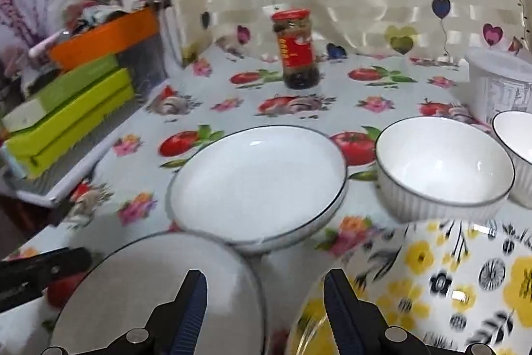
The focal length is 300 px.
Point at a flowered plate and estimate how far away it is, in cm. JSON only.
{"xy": [458, 322], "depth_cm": 15.5}
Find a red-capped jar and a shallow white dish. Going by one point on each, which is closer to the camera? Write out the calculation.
Red-capped jar: at (297, 49), depth ≈ 44.3 cm
Shallow white dish: at (258, 186), depth ≈ 31.4 cm
Depths: 31.4 < 44.3
Answer: shallow white dish
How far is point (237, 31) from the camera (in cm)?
61.1
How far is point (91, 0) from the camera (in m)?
0.533
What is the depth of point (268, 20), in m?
0.563
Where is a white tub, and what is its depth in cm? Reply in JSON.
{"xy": [502, 84], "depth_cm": 25.6}
